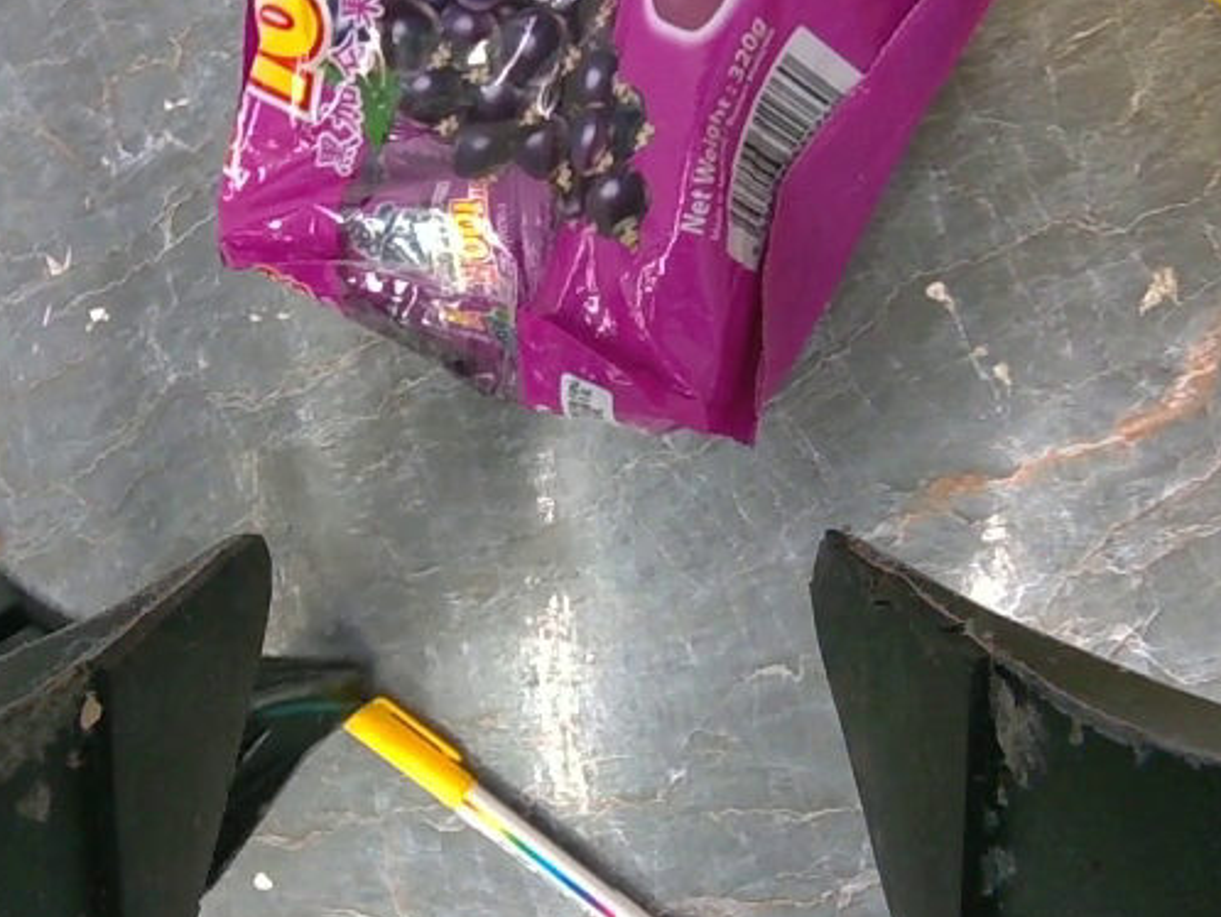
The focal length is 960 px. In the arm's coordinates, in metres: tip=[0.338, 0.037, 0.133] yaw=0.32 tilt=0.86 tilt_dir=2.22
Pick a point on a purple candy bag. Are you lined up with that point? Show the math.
Purple candy bag: at (557, 121)
Going straight down, the gripper lands at: (695, 473)
Gap right in the picture ≈ -0.017 m
Gap up in the picture ≈ 0.082 m
Picture right, in the arm's axes = (cos(yaw), sin(yaw)) = (cos(0.32), sin(0.32)) = (0.949, 0.315)
Picture up, in the arm's axes = (-sin(yaw), cos(yaw)) = (-0.315, 0.949)
Move = gap right × picture right + gap up × picture up = -0.017 × (0.949, 0.315) + 0.082 × (-0.315, 0.949) = (-0.042, 0.072) m
New position = tip + move = (0.338, 0.037) + (-0.042, 0.072) = (0.296, 0.109) m
Length of the move = √((-0.042)² + 0.072²) = 0.083 m
Lined up (within 0.02 m)? 0.083 ≥ 0.02, so no
